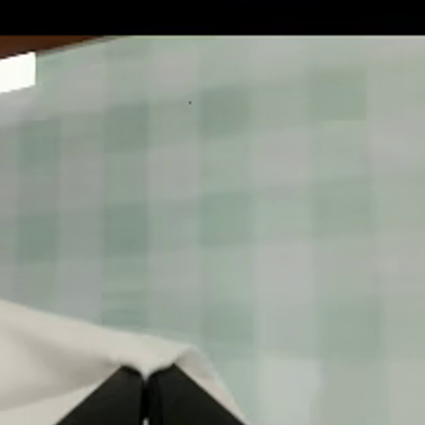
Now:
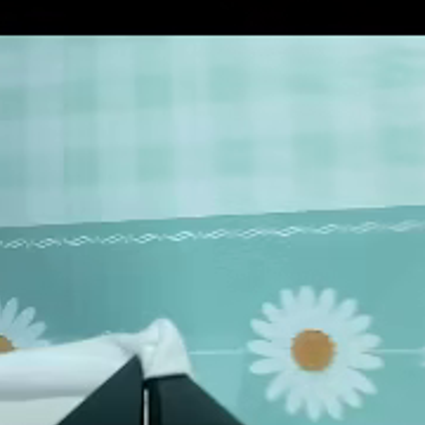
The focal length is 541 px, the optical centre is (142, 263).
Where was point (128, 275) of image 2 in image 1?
out of view
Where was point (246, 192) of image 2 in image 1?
out of view
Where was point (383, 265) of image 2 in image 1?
out of view
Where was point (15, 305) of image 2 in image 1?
out of view
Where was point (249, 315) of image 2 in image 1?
out of view
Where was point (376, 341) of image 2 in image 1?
out of view
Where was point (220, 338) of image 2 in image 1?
out of view
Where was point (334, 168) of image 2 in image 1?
out of view
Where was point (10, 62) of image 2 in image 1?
[42, 272]
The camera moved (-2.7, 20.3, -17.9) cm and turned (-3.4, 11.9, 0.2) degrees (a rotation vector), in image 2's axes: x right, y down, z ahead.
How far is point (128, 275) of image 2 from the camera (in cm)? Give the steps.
Same point in image 1: out of view, so can't triangulate
Depth ≈ 54.1 cm
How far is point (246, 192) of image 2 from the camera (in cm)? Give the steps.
Same point in image 1: out of view, so can't triangulate
Depth ≈ 53.6 cm
